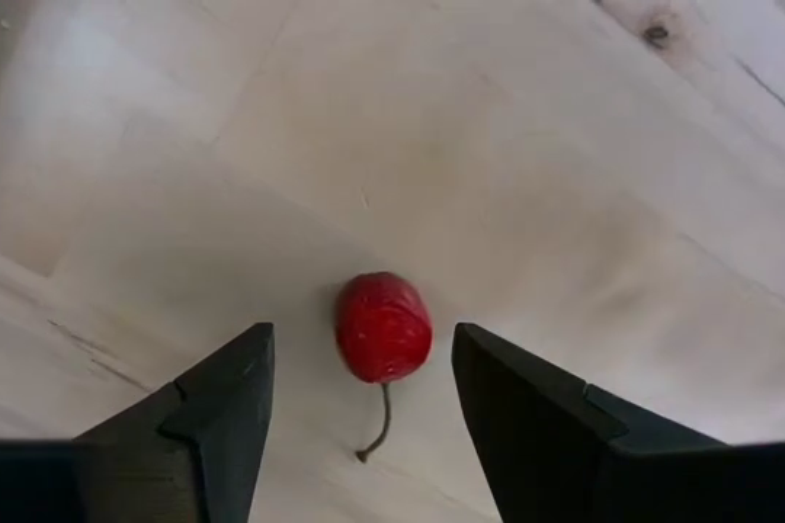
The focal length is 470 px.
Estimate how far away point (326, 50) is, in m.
0.097
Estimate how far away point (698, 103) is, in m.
0.101
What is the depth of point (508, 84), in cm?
9.9
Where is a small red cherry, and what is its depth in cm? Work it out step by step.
Position in the image: (384, 327)
Edges: (349, 370), (428, 356)
Apparent span = sqrt((428 - 349)**2 + (370 - 356)**2) = 80 px
Physical span ~ 1.7 cm
Distance from the camera = focal length * physical span / apparent span = 470 * 1.7 / 80 = 10.0 cm
